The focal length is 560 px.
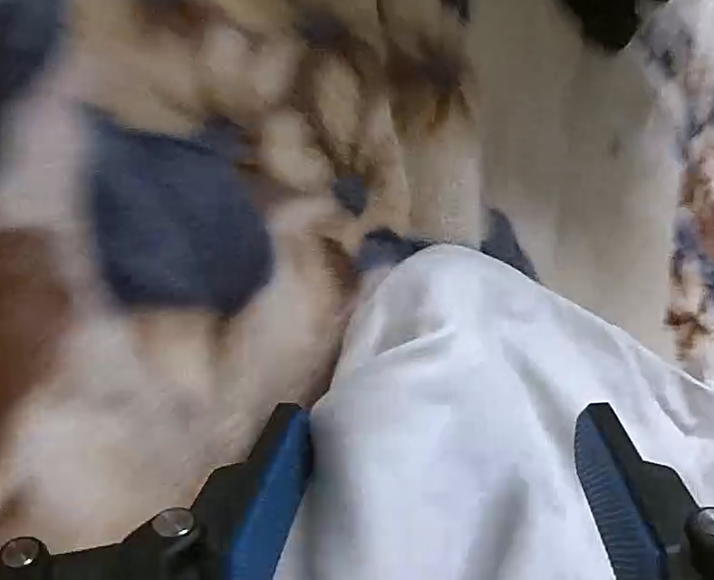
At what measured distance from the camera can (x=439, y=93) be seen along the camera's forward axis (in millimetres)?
146

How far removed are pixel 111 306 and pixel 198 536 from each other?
0.05 m

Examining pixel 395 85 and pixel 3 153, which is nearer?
pixel 3 153

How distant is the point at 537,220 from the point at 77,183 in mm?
133

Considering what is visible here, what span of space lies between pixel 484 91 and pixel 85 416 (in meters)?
0.14

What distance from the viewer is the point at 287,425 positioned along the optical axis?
0.357 feet

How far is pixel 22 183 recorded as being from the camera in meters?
0.09

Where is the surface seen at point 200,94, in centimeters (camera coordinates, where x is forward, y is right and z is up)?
(10.8, -3.3, 4.0)

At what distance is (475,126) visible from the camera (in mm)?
154

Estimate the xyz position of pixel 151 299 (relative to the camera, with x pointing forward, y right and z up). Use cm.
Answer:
(10.3, -4.0, -0.2)

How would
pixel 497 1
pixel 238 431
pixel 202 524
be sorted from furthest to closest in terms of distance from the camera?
pixel 497 1 > pixel 238 431 > pixel 202 524

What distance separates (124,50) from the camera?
98 millimetres

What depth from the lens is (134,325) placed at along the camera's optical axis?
101 mm

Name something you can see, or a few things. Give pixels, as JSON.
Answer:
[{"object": "white garment", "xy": [482, 522]}]

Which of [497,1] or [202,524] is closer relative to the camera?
[202,524]

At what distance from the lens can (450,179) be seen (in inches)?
5.83

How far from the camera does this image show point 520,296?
152mm

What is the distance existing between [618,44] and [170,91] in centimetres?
19.4
